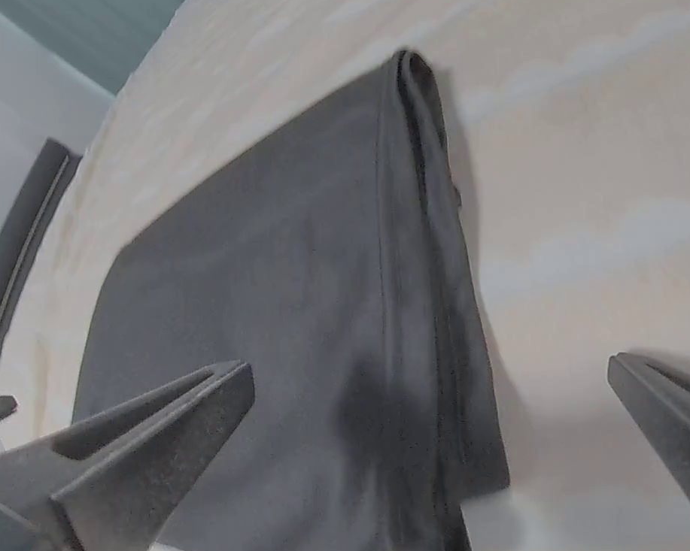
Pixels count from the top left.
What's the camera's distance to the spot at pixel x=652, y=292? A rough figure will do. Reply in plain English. Somewhere near 3 inches.
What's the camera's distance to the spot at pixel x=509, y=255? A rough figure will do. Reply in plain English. Somewhere near 5 inches.
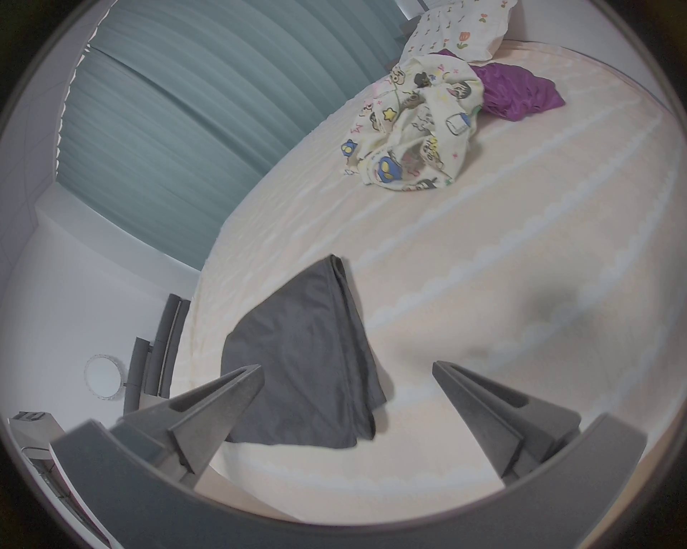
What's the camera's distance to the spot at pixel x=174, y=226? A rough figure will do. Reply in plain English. Somewhere near 62 inches.
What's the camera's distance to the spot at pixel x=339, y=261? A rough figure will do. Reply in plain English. Somewhere near 9 inches.
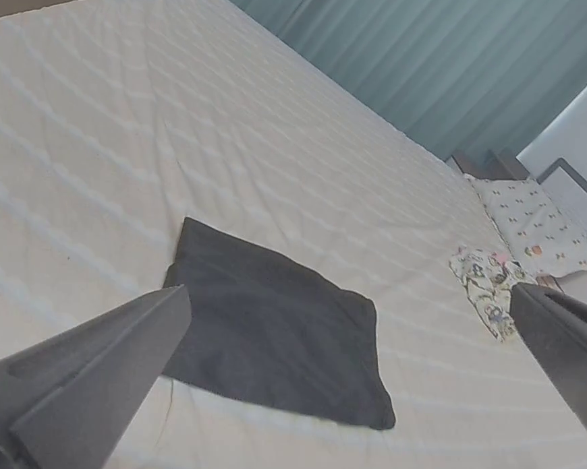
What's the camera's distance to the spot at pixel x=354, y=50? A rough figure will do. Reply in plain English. Somewhere near 64 inches.
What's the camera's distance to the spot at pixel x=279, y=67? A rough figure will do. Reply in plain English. Somewhere near 43 inches.
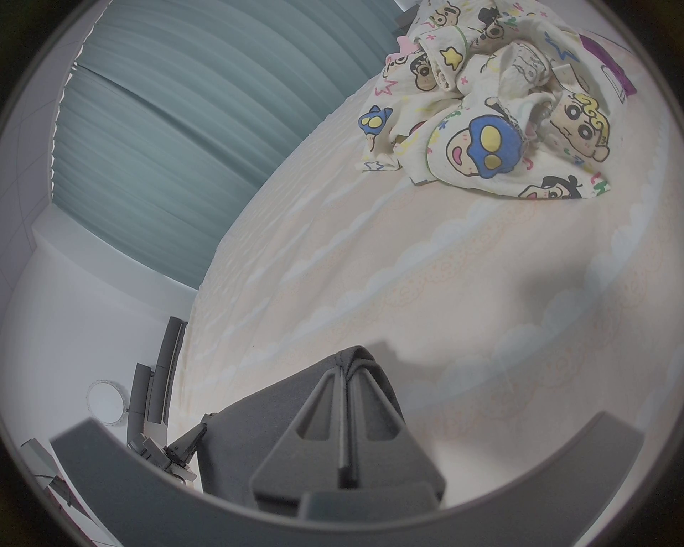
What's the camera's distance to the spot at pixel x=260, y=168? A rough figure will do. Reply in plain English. Somewhere near 48 inches.
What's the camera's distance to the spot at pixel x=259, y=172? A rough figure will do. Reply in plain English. Somewhere near 48 inches.
